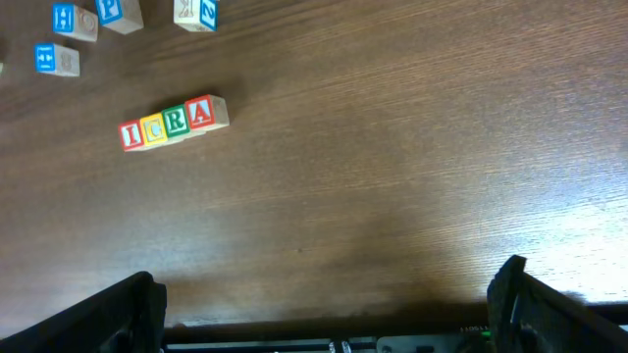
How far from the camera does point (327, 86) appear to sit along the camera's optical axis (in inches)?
12.51

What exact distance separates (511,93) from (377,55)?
0.405 feet

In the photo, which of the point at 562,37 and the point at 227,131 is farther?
the point at 227,131

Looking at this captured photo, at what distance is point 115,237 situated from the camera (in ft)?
1.338

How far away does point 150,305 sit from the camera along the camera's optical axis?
8.7cm

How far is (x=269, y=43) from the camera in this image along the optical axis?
12.93 inches

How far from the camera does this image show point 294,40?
1.055 feet

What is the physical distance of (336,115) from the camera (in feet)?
1.046

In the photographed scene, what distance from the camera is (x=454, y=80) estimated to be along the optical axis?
288 mm

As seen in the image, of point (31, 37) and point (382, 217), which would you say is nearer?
point (382, 217)

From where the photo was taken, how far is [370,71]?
0.306 metres

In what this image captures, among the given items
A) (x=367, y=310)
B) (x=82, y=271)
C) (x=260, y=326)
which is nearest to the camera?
(x=367, y=310)

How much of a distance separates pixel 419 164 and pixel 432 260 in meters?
0.095

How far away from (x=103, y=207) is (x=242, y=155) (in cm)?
21.1

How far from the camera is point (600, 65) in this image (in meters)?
0.259

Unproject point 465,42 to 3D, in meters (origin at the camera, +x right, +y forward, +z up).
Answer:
(0.138, 0.282, 0.119)

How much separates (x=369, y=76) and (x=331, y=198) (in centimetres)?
12.6

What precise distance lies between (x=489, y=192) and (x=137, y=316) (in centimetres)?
29.6

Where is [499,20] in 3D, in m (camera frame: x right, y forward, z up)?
(0.164, 0.274, 0.135)

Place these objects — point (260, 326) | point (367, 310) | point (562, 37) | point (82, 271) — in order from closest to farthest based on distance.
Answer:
point (562, 37), point (367, 310), point (260, 326), point (82, 271)

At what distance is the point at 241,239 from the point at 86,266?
238 mm

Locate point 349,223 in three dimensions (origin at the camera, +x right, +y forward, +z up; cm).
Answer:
(4.0, 32.8, -4.9)

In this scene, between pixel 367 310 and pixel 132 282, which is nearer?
pixel 132 282
